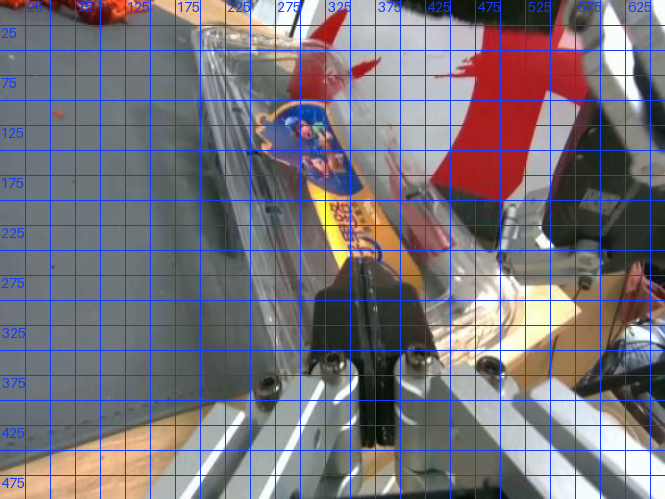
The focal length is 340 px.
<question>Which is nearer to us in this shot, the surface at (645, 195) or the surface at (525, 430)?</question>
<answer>the surface at (525, 430)</answer>
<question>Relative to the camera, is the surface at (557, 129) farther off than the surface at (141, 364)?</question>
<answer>yes</answer>
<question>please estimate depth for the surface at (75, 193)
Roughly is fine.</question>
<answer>14 cm</answer>
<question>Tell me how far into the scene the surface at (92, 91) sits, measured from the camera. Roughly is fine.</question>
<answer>19 cm</answer>
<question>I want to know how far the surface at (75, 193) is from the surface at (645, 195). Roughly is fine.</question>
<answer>21 cm</answer>
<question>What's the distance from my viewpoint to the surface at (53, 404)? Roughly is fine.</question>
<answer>9 cm</answer>
